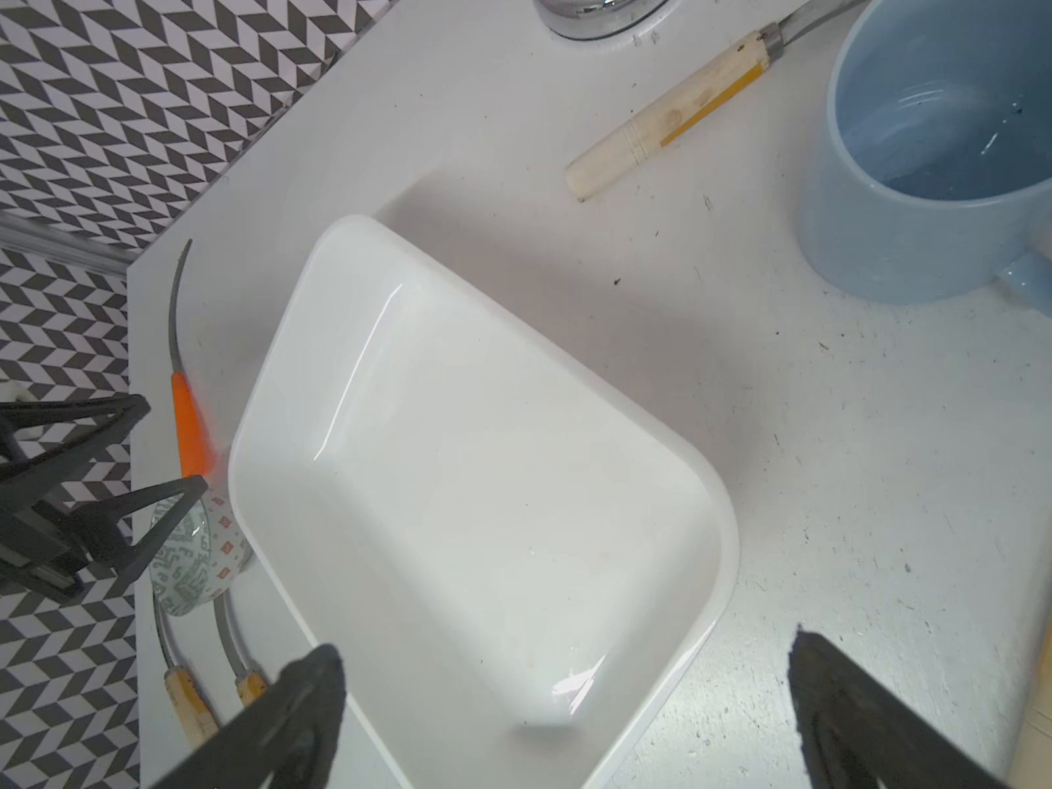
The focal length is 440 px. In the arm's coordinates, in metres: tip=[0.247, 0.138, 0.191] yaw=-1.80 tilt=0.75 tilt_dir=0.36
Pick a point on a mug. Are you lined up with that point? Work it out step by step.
Mug: pixel (953, 136)
Going straight down, the gripper lands at: (681, 548)
Gap right in the image ≈ 0.128 m
Gap up in the image ≈ 0.184 m
Image right, in the arm's axes = (cos(yaw), sin(yaw)) = (cos(-1.80), sin(-1.80)) = (-0.227, -0.974)
Image up, in the arm's axes = (-sin(yaw), cos(yaw)) = (0.974, -0.227)
Move = gap right × image right + gap up × image up = 0.128 × (-0.227, -0.974) + 0.184 × (0.974, -0.227) = (0.150, -0.166) m
Goal = tip + move = (0.247, 0.138) + (0.150, -0.166) = (0.397, -0.028) m
Distance to move = √(0.150² + (-0.166)²) = 0.224 m
Lined up (within 0.02 m)? 0.224 ≥ 0.02, so no
